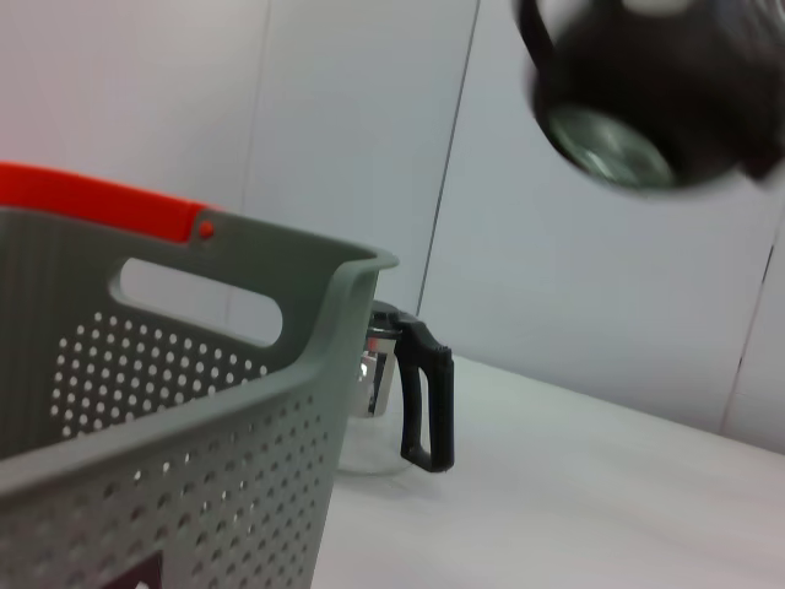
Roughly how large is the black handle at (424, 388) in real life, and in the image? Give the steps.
True size ≈ 10.6 cm
Edges: (424, 323), (424, 469)
Apparent size = 469 - 323 = 146 px
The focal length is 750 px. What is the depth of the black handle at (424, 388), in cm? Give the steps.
Depth = focal length * true size / apparent size = 750 * 10.6 / 146 = 54.5 cm
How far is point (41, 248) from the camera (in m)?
0.418
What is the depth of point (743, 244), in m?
0.820
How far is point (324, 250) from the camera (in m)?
0.356
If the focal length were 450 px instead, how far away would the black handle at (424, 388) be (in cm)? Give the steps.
Depth = focal length * true size / apparent size = 450 * 10.6 / 146 = 32.7 cm
